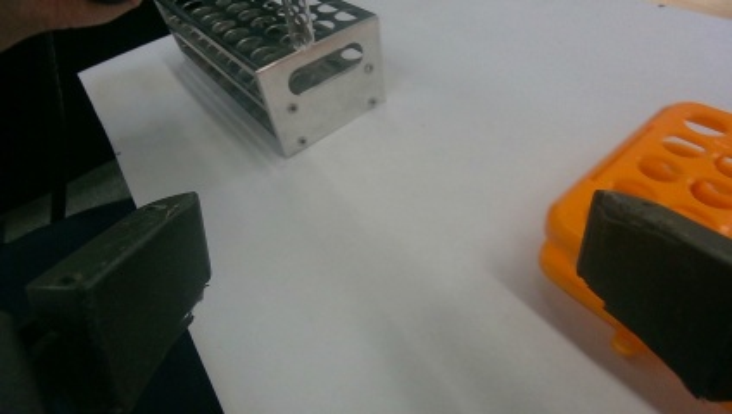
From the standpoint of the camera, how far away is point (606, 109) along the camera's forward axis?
279 mm

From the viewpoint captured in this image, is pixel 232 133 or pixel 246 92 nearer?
pixel 246 92

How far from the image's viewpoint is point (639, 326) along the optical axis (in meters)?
0.073

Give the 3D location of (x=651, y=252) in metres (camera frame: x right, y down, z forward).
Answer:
(0.052, 0.008, 0.068)

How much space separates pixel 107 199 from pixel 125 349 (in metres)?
1.432

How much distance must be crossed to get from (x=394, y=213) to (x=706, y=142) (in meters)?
0.164

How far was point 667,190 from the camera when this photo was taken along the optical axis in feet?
0.545

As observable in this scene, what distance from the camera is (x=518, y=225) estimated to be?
0.223m

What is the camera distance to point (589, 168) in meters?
0.244

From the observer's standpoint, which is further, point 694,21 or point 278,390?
point 694,21

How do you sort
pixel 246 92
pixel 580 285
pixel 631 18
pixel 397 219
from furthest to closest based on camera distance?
pixel 631 18 → pixel 246 92 → pixel 397 219 → pixel 580 285

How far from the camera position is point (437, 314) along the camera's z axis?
7.67 inches

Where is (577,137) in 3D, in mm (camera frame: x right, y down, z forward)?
(150, -49, 264)

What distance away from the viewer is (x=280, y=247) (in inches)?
9.37

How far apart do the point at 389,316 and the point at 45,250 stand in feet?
0.997

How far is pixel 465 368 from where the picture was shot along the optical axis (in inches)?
6.93

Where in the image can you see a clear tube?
(297,21)

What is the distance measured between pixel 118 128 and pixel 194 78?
9.2 centimetres
